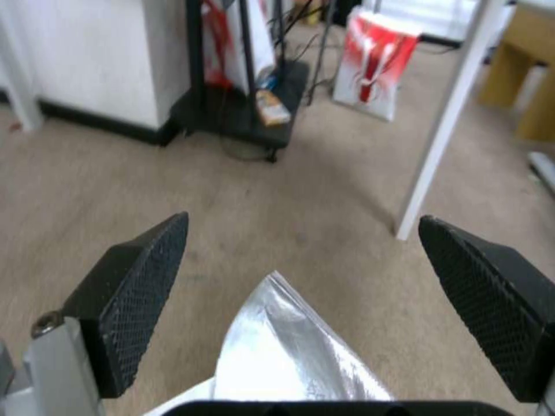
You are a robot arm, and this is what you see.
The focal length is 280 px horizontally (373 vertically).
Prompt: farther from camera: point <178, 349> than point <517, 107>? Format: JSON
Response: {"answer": false}

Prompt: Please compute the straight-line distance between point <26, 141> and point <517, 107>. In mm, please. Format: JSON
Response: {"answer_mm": 2367}

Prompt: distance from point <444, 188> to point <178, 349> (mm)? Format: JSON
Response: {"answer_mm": 955}

